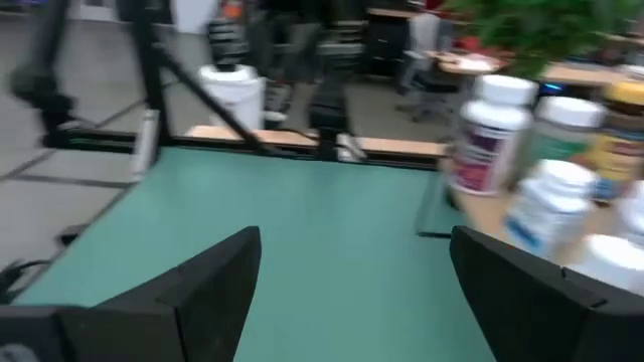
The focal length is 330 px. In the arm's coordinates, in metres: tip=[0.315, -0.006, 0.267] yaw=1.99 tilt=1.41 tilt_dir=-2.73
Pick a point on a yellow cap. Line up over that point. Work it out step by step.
Yellow cap: pixel (625, 92)
Where the gripper would land: below the image
Error right in the image ≈ 0.306 m
Error up in the image ≈ 0.254 m
Image right, in the arm's axes = (cos(yaw), sin(yaw)) = (cos(1.99), sin(1.99)) = (-0.407, 0.913)
Image up, in the arm's axes = (-sin(yaw), cos(yaw)) = (-0.913, -0.407)
Move = error right · image right + error up · image up = 0.306 · (-0.407, 0.913) + 0.254 · (-0.913, -0.407) = (-0.356, 0.176) m
Target = tip + move = (0.315, -0.006) + (-0.356, 0.176) = (-0.041, 0.170) m
Distance to move = √((-0.356)² + 0.176²) = 0.397 m
Already lined up (within 0.02 m)? 0.397 ≥ 0.02, so no
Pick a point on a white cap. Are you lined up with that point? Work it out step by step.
White cap: pixel (569, 111)
Where the gripper would land: below the image
Error right in the image ≈ 0.245 m
Error up in the image ≈ 0.240 m
Image right, in the arm's axes = (cos(yaw), sin(yaw)) = (cos(1.99), sin(1.99)) = (-0.407, 0.913)
Image up, in the arm's axes = (-sin(yaw), cos(yaw)) = (-0.913, -0.407)
Move = error right · image right + error up · image up = 0.245 · (-0.407, 0.913) + 0.240 · (-0.913, -0.407) = (-0.319, 0.126) m
Target = tip + move = (0.315, -0.006) + (-0.319, 0.126) = (-0.004, 0.120) m
Distance to move = √((-0.319)² + 0.126²) = 0.343 m
Lined up (within 0.02 m)? 0.343 ≥ 0.02, so no
